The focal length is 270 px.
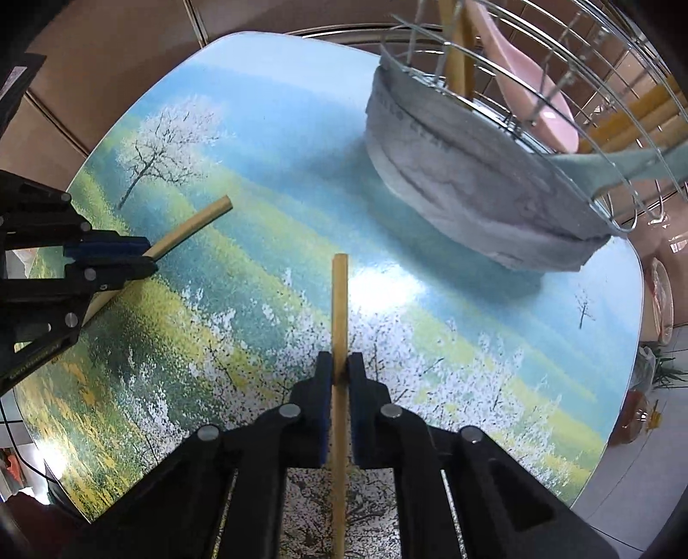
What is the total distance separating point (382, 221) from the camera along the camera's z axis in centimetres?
14.2

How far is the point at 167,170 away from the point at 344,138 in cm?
13.1

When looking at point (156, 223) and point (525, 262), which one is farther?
point (156, 223)

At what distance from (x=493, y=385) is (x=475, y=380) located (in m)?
0.014

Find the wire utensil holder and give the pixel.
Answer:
(572, 78)

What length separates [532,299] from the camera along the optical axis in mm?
134

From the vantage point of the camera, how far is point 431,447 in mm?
62

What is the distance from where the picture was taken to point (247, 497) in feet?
0.144

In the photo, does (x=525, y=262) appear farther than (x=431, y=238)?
No

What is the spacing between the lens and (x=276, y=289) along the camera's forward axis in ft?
0.439

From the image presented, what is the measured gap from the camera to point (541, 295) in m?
0.135

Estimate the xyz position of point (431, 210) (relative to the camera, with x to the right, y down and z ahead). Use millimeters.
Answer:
(41, -36, 112)

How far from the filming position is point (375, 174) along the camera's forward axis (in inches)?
5.82

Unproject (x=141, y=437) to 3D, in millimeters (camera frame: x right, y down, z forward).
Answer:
(-130, 96, 114)

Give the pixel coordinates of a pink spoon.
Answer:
(522, 70)

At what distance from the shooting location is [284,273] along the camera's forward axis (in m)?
0.135

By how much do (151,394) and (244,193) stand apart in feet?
0.451

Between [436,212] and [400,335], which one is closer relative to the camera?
[436,212]

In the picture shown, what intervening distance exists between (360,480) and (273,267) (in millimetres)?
126
